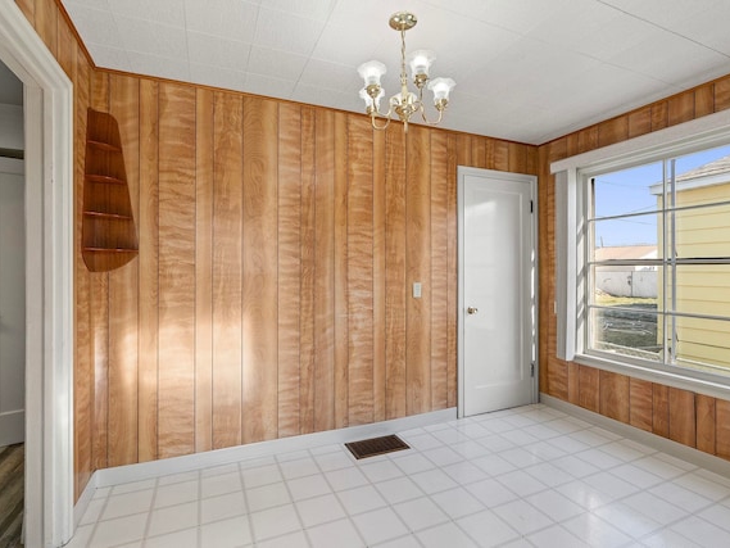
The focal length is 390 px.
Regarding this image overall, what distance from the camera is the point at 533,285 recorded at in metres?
3.75

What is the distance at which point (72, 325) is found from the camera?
6.26ft

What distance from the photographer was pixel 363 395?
3029mm

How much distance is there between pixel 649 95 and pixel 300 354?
9.89 feet

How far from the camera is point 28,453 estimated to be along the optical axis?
1787mm

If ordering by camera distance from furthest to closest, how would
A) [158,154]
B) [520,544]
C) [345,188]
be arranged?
[345,188], [158,154], [520,544]

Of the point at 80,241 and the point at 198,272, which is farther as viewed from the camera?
the point at 198,272

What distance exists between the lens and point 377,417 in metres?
3.08

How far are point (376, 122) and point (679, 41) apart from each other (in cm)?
186

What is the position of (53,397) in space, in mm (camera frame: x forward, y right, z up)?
(1782, -1428, -564)

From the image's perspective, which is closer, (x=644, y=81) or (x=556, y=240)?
(x=644, y=81)

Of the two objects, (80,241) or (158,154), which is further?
(158,154)

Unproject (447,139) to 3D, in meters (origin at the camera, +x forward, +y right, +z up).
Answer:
(3.35, 0.70, 1.15)

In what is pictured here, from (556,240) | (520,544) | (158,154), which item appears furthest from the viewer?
(556,240)

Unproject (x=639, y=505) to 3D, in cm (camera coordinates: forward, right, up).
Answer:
(216, 152, -128)

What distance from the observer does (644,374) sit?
289 centimetres

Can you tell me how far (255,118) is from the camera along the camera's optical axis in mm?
2677

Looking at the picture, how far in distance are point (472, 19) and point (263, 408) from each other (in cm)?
261

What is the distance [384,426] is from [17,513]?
7.36ft

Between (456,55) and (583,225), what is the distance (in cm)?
205

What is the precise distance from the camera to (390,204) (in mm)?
3118

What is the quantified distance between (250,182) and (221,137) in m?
0.34

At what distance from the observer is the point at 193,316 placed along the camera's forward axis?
2.52 m
